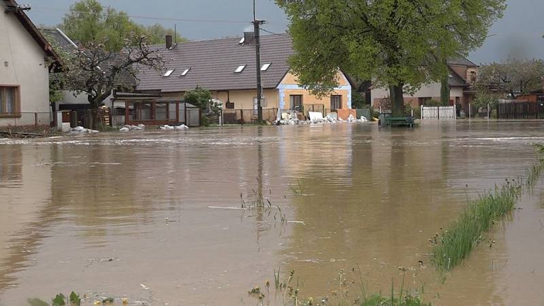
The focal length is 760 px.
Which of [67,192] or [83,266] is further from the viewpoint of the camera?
[67,192]

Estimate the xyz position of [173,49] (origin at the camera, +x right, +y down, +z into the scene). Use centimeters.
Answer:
(-948, -987, 7281)

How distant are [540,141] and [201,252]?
20.5 m

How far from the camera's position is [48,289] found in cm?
605

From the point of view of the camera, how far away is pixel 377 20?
44.1 meters

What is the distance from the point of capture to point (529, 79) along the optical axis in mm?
78375

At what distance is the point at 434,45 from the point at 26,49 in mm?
23203

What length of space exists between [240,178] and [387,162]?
4733 mm

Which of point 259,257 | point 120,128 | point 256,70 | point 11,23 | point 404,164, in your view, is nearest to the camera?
point 259,257

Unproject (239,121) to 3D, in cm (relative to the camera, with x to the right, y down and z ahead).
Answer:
(-262, -256, 6156)

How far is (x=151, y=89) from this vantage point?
68.6 m

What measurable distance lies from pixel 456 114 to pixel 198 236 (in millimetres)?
72026

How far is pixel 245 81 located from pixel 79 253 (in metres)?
56.8

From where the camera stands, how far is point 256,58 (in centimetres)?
6297

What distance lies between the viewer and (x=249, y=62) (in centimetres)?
6556

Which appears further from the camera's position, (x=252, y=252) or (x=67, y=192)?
(x=67, y=192)

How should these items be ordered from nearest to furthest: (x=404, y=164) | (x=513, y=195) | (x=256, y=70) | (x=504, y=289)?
(x=504, y=289) < (x=513, y=195) < (x=404, y=164) < (x=256, y=70)

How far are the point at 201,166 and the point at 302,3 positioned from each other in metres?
30.4

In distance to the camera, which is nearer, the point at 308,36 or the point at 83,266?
the point at 83,266

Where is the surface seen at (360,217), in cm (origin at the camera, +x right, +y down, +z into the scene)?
(109, 80, 941)

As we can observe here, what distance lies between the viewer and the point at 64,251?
7.44 metres

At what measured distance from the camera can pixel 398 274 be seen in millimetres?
6418

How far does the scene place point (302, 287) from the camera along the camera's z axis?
6043mm
